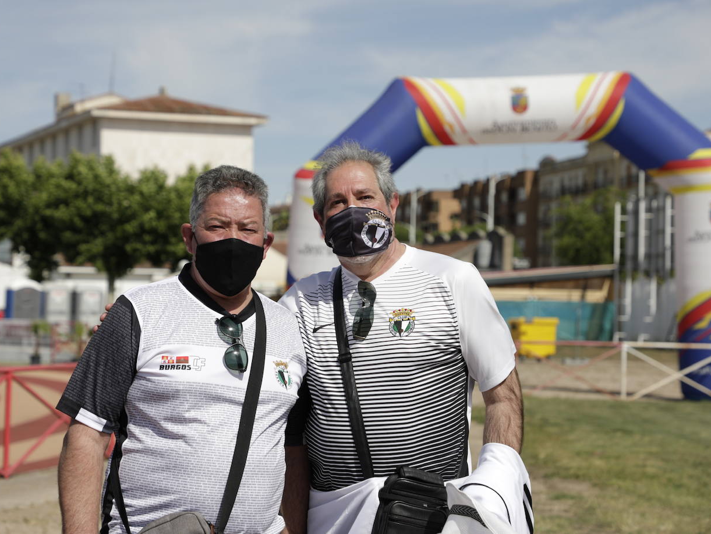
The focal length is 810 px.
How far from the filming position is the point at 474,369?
2771 millimetres

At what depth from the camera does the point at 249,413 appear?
8.13 feet

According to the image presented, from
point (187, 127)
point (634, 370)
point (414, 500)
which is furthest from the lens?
point (187, 127)

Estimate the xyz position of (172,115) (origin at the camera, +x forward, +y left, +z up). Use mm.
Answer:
(54506, 12315, 10182)

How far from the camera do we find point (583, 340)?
29.2 metres

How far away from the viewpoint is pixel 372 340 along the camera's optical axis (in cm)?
270

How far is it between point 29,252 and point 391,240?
34.9 meters

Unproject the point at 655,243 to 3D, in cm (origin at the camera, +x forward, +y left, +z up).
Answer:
(2989, -1098, 84)

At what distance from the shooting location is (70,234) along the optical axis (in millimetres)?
33853

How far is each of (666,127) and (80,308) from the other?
23.7 meters

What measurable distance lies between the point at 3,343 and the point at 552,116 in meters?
21.3

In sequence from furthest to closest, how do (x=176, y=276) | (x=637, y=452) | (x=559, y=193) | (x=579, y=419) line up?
1. (x=559, y=193)
2. (x=579, y=419)
3. (x=637, y=452)
4. (x=176, y=276)

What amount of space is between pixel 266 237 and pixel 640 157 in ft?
39.9

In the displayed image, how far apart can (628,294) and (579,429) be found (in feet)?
61.7

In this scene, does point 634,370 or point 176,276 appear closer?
point 176,276

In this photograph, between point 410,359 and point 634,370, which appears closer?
point 410,359

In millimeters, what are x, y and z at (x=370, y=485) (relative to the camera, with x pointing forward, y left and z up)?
(2628, -47, -705)

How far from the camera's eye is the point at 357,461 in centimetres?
271

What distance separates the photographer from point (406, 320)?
273 centimetres

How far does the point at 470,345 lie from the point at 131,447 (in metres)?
1.14

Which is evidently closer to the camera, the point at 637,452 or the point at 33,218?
the point at 637,452

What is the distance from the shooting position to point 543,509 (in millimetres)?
7350

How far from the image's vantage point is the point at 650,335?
2975cm
